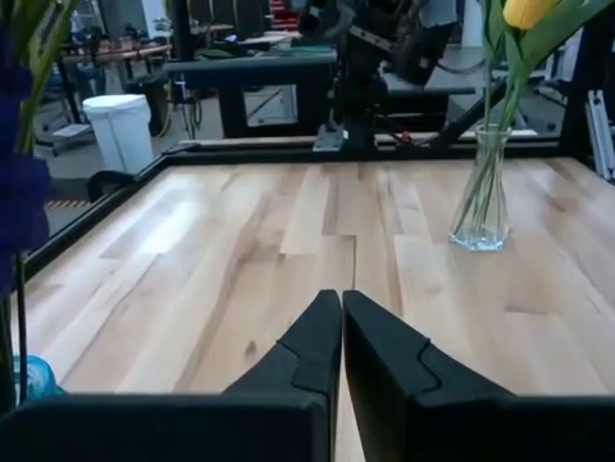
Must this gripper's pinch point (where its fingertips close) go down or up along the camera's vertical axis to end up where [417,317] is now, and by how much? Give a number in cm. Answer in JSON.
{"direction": "down", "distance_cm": 5.6}

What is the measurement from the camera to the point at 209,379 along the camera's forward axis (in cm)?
31.5

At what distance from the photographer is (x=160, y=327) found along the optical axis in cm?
37.1

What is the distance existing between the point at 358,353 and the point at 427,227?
0.447 metres

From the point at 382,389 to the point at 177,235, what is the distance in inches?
19.55

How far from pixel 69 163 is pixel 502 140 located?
404.4 centimetres

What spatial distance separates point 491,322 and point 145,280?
34.3 cm

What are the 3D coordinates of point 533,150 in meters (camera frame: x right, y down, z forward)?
(0.388, -0.137, 0.713)

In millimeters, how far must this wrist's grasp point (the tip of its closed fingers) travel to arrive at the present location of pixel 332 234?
401

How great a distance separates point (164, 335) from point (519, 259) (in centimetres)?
36.0

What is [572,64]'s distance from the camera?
0.670 m

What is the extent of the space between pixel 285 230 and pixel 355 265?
0.122m

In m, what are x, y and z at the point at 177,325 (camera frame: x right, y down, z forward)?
(-0.118, 0.085, 0.374)

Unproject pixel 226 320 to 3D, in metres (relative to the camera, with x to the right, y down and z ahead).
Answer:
(-0.074, 0.081, 0.375)

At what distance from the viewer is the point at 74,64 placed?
13.975ft

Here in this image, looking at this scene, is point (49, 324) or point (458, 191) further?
point (458, 191)

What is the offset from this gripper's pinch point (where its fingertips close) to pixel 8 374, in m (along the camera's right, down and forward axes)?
(-0.114, 0.030, 0.034)

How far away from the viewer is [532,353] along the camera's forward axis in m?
0.317

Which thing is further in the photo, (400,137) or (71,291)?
(400,137)

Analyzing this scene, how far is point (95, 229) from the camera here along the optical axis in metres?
0.561

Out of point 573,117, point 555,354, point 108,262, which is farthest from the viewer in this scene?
point 573,117

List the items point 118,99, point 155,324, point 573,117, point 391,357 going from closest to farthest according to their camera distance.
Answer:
point 391,357
point 155,324
point 573,117
point 118,99

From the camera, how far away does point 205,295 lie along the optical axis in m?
0.412

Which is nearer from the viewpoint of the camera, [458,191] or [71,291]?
[71,291]

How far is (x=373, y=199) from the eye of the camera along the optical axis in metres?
0.594

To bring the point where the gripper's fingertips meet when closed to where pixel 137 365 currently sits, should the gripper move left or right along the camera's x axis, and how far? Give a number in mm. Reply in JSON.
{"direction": "left", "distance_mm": 146}

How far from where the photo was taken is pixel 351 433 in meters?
0.267
